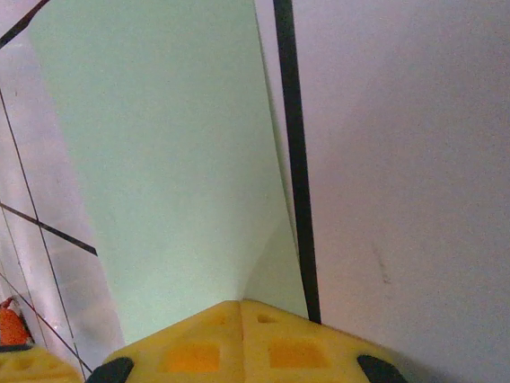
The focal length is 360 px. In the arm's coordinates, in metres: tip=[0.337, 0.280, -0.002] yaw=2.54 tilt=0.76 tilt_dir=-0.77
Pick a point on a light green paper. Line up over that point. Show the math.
Light green paper: at (151, 59)
Going straight down, the gripper lands at: (243, 320)
Error right in the image ≈ -0.026 m
Error up in the image ≈ 0.065 m
Image right, in the arm's axes = (cos(yaw), sin(yaw)) = (cos(2.54), sin(2.54)) = (-0.824, 0.566)
Image up, in the arm's axes = (-sin(yaw), cos(yaw)) = (-0.566, -0.824)
Move = error right × image right + error up × image up = -0.026 × (-0.824, 0.566) + 0.065 × (-0.566, -0.824) = (-0.015, -0.068) m
Goal = tip + move = (0.337, 0.280) + (-0.015, -0.068) = (0.322, 0.212) m
Distance to move = √((-0.015)² + (-0.068)²) = 0.070 m
Lined up before the move (within 0.02 m)? 0.070 ≥ 0.02, so no
